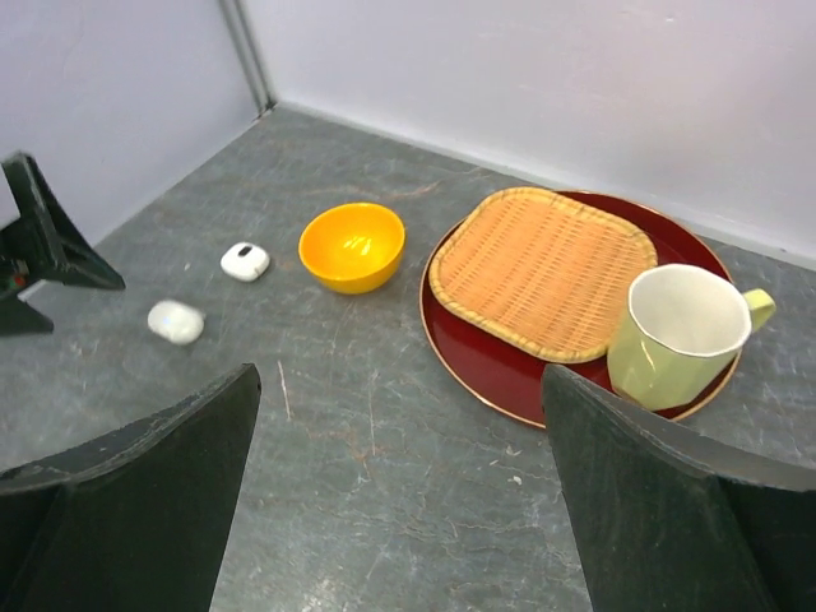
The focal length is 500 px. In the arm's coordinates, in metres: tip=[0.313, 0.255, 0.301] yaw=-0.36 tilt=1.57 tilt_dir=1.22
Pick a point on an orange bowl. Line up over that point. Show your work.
Orange bowl: pixel (352, 245)
Going straight down, the gripper lands at: (442, 583)
Error right in the picture ≈ -0.082 m
Error up in the picture ≈ 0.331 m
Picture right, in the arm's axes = (cos(yaw), sin(yaw)) = (cos(-0.36), sin(-0.36)) = (0.936, -0.352)
Picture up, in the arm's axes = (-sin(yaw), cos(yaw)) = (0.352, 0.936)
Move = error right × picture right + error up × picture up = -0.082 × (0.936, -0.352) + 0.331 × (0.352, 0.936) = (0.040, 0.339) m
Goal = tip + move = (0.313, 0.255) + (0.040, 0.339) = (0.353, 0.594) m
Length of the move = √(0.040² + 0.339²) = 0.341 m
Lined up to begin with (within 0.02 m)? 0.341 ≥ 0.02, so no
